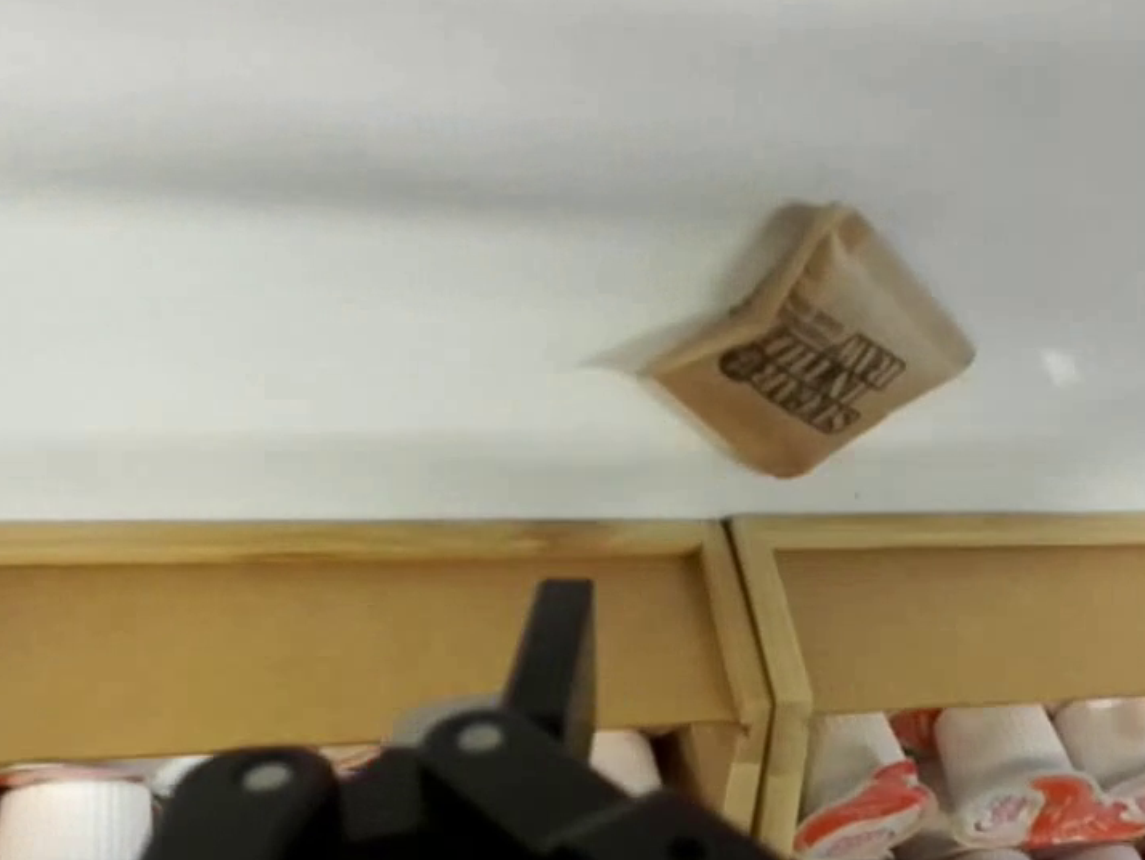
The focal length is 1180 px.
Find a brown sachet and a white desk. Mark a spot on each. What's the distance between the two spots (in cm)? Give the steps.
Brown sachet: pixel (818, 358), depth: about 22.1 cm
White desk: pixel (178, 307), depth: about 19.7 cm
Gap across the image: about 11.0 cm
Depth gap = 22.1 - 19.7 = 2.4 cm
Straight-line distance = sqrt(gap across the image^2 + depth gap^2) = sqrt(11.0^2 + 2.4^2) = 11.3 cm
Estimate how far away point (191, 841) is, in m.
0.101
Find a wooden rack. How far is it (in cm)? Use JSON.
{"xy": [1028, 629], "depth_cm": 27.3}
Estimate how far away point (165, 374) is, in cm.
20.7
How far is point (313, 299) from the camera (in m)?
0.201
